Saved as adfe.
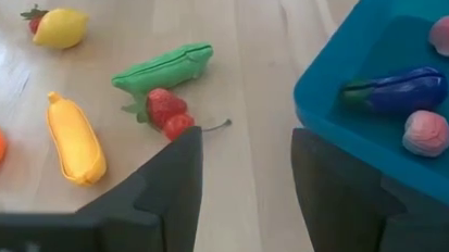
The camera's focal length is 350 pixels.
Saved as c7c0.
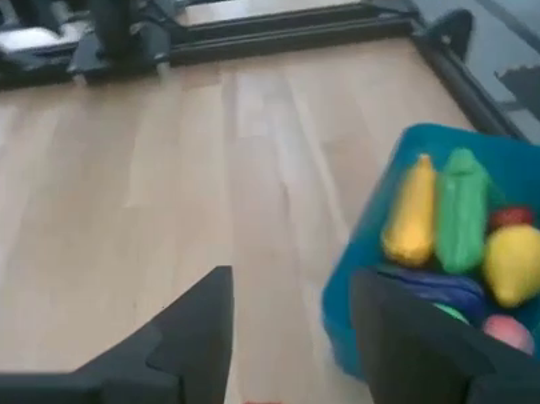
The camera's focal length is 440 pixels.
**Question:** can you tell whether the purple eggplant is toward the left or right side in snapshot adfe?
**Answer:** right

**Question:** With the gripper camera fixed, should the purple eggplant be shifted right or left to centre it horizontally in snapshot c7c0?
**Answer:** left

